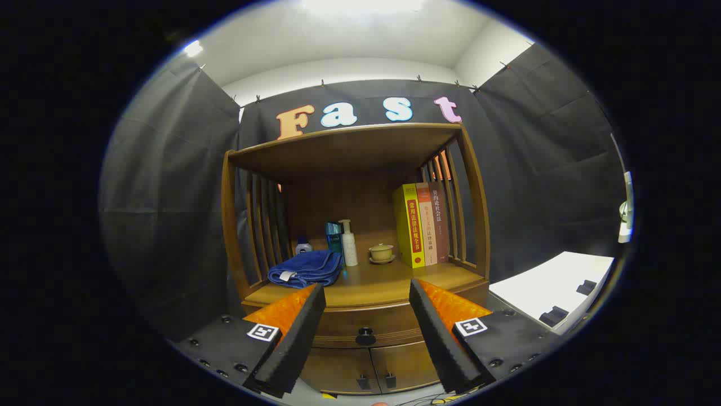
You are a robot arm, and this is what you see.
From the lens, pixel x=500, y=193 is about 0.911 metres away.
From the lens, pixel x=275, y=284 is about 0.443 metres away.
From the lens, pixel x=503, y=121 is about 0.927 metres away.
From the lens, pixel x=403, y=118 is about 0.964 metres away.
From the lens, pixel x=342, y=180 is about 0.720 metres away.
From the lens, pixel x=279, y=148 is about 0.378 metres away.
